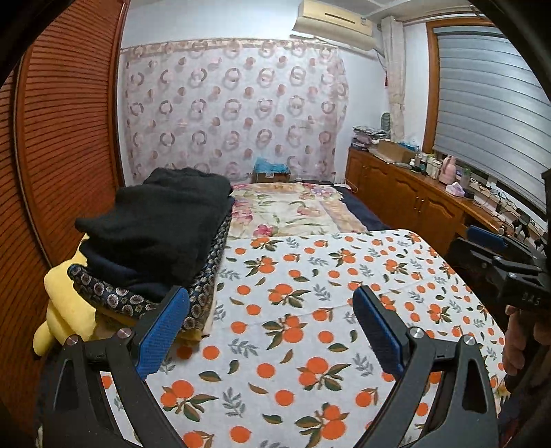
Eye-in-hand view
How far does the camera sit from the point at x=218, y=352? approximately 21.1 centimetres
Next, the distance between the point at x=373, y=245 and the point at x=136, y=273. approximately 41.1 centimetres
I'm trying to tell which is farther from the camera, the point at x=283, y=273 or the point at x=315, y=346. the point at x=283, y=273
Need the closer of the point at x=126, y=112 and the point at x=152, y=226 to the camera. the point at x=152, y=226
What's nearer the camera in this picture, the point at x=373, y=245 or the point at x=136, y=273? the point at x=136, y=273
